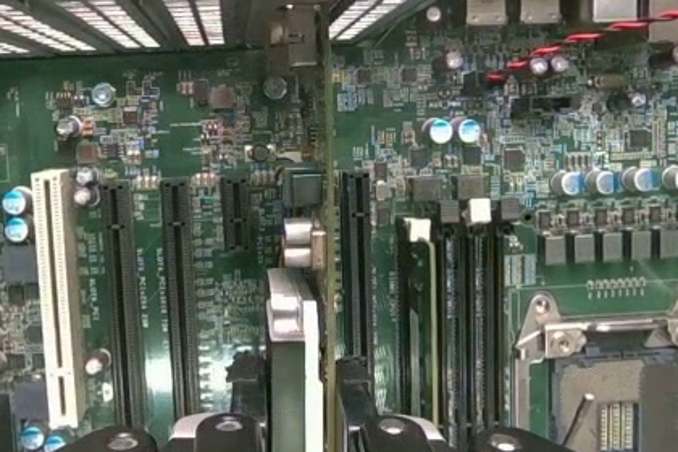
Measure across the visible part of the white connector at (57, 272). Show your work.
True size ~ 8.6 cm
Opposite edges: (51, 170), (67, 426)
Apparent size = sqrt((67 - 51)**2 + (426 - 170)**2) = 256 px
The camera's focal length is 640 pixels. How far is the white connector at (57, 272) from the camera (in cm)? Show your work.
Distance from the camera = focal length * true size / apparent size = 640 * 8.6 / 256 = 21.5 cm
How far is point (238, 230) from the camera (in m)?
0.22
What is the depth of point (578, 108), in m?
0.22
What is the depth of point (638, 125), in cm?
22.6
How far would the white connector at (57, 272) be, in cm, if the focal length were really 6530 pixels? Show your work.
Distance from the camera = focal length * true size / apparent size = 6530 * 8.6 / 256 = 219.4 cm
